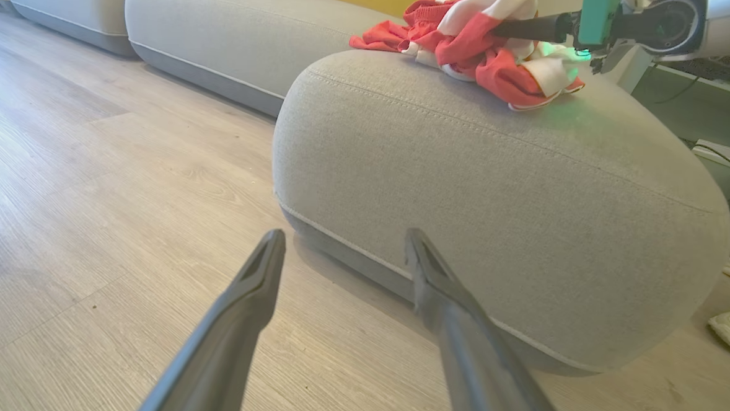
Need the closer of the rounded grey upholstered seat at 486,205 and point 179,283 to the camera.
rounded grey upholstered seat at 486,205

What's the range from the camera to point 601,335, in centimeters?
35.1

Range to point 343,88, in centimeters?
39.8

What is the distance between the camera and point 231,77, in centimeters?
101.6

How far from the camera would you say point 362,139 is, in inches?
15.3

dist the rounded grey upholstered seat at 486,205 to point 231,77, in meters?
1.002

